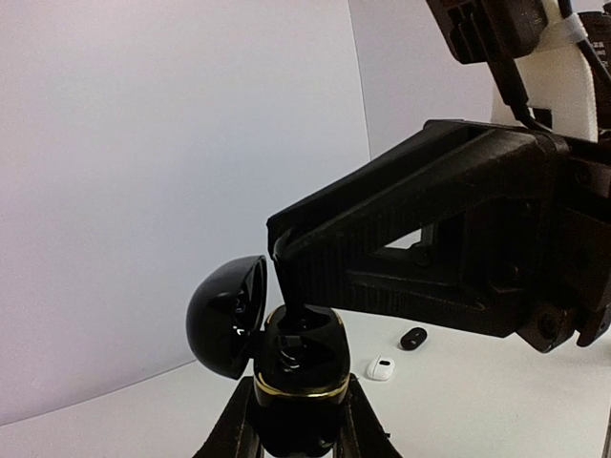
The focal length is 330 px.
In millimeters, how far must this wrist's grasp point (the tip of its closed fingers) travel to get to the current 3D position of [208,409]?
482

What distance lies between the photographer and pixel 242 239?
707mm

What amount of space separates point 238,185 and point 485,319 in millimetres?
641

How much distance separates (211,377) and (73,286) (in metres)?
0.309

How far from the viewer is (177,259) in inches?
24.09

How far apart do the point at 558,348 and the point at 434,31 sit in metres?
0.798

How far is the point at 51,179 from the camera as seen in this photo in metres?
0.443

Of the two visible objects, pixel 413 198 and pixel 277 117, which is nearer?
pixel 413 198

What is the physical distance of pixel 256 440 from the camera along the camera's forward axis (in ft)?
0.205

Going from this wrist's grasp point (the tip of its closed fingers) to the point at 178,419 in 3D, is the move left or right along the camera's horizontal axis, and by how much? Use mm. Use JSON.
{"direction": "left", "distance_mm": 194}

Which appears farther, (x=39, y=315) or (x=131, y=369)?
(x=131, y=369)

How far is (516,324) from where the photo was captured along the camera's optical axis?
8.2 centimetres

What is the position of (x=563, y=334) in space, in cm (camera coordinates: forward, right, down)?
(7.4, 8.4, 3.5)

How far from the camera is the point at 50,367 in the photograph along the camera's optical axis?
0.446 meters

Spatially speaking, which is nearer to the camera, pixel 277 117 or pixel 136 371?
pixel 136 371

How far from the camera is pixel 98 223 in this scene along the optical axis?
507mm

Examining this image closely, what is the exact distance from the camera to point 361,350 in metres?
0.602

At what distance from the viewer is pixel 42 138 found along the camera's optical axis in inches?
16.70

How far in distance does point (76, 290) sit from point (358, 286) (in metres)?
0.583

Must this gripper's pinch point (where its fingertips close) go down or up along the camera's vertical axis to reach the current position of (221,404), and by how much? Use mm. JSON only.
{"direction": "down", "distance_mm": 254}

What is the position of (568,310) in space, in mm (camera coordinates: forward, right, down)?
(73, 83, 27)

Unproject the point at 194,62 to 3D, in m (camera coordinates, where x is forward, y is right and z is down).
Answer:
(0.590, -0.209, -0.330)

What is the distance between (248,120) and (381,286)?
0.665 m

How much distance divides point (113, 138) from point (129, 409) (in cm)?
48.8

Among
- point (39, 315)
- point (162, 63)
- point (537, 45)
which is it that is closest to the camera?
point (537, 45)

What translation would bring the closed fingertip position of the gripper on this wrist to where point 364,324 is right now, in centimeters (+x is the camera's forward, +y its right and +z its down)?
(61.1, 15.4, 17.7)

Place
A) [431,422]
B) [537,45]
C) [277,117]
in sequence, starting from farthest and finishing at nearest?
[277,117] > [431,422] > [537,45]
